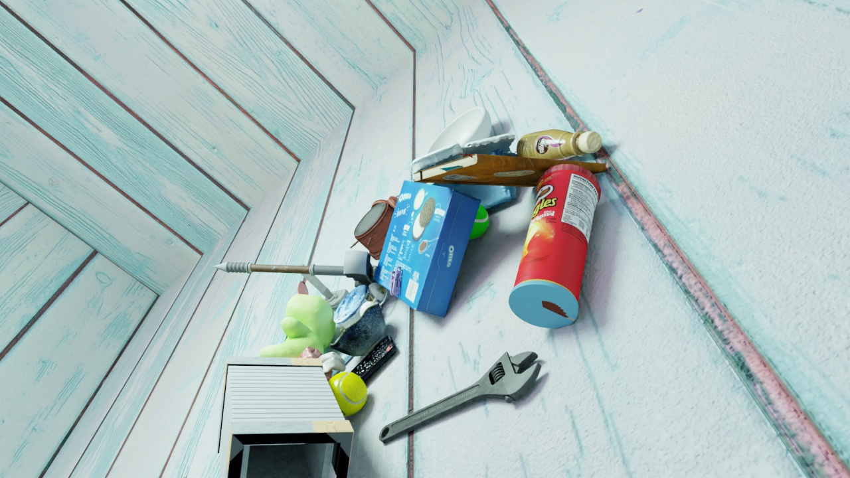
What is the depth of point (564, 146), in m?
0.96
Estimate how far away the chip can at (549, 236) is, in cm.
77.5
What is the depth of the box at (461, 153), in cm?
111.1
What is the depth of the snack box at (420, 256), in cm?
103.3
